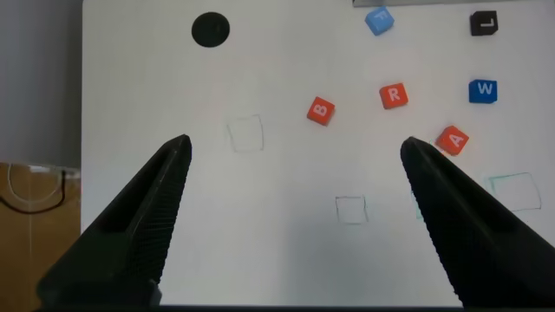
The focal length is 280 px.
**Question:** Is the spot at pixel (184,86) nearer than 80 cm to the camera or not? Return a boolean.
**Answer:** true

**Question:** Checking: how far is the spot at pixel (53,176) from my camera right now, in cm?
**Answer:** 100.4 cm

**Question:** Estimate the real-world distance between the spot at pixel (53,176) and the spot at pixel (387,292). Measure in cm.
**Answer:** 114.5 cm

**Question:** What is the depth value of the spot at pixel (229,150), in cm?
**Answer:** 39.8 cm

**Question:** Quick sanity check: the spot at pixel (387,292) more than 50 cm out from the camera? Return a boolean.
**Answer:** false

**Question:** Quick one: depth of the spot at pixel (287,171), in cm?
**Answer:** 39.2 cm

